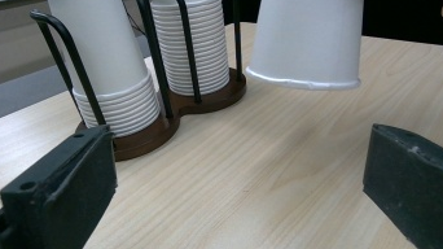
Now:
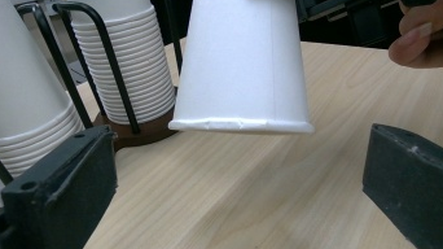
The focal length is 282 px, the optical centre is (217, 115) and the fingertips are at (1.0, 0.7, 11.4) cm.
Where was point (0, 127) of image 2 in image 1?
[103, 85]
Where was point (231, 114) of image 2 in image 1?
[303, 76]
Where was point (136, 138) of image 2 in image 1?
[198, 107]
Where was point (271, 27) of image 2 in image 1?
[344, 0]
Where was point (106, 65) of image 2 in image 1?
[179, 42]
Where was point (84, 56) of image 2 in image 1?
[158, 33]
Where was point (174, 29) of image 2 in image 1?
[236, 13]
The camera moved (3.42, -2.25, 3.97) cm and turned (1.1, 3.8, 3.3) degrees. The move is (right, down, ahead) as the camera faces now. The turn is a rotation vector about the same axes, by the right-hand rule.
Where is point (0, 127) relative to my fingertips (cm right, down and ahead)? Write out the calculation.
Match in image 1: (103, 85)
Lens distortion: small
With the camera's turn undone = (103, 85) rotated by (-1.1, -3.8, -3.3) degrees = (79, 97)
Parallax in x = 79 - 0 = 79 px
Pixels from centre = 79 - 217 = -138 px
Depth = (focal length · move right - pixels from centre · move ahead) / parallax = (282 · 3.42 - (-138) · 3.97) / 79 = (964.44 - (-547.86)) / 79 = 1512.3 / 79 = 19.1 cm
Right of the camera ≈ -14.9 cm
Down from the camera ≈ 0.8 cm
Offset = (right, down, depth) - fingertips = (-14.9, 0.8, 19.1) - (1.0, 0.7, 11.4) = (-15.9, 0.1, 7.7) cm
Between the fingers? no
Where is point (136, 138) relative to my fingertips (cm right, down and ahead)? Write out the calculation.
Match in image 1: (198, 107)
Lens distortion: small
With the camera's turn undone = (198, 107) rotated by (-1.1, -3.8, -3.3) degrees = (179, 114)
Parallax in x = 179 - 136 = 43 px
Pixels from centre = 179 - 217 = -38 px
Depth = (focal length · move right - pixels from centre · move ahead) / parallax = (282 · 3.42 - (-38) · 3.97) / 43 = (964.44 - (-150.86)) / 43 = 1115.3 / 43 = 25.9 cm
Right of the camera = (x - centre x) · depth / focal length = (136 - 217) · 25.9 / 282 = -7.4 cm
Down from the camera = (y - centre y) · depth / focal length = (138 - 115) · 25.9 / 282 = 2.1 cm
Offset = (right, down, depth) - fingertips = (-7.4, 2.1, 25.9) - (1.0, 0.7, 11.4) = (-8.4, 1.4, 14.5) cm
Between the fingers? no
